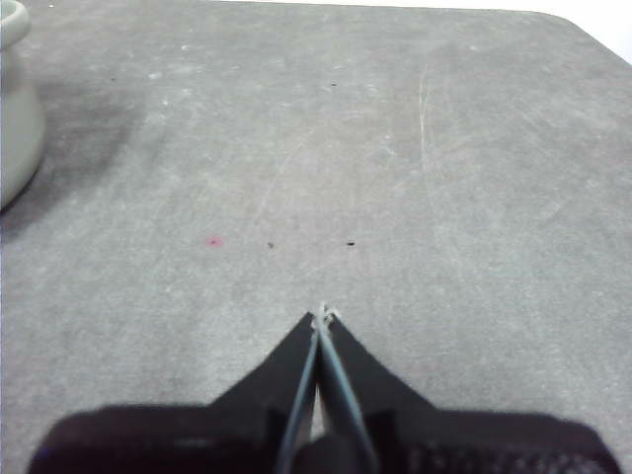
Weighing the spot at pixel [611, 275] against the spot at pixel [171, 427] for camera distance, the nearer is the spot at pixel [171, 427].
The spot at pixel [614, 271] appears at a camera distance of 29 cm.
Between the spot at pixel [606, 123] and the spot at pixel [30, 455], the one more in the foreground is the spot at pixel [30, 455].
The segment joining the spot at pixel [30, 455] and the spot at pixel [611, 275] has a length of 33 cm.
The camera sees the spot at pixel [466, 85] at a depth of 48 cm.
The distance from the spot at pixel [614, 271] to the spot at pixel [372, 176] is 18 cm.
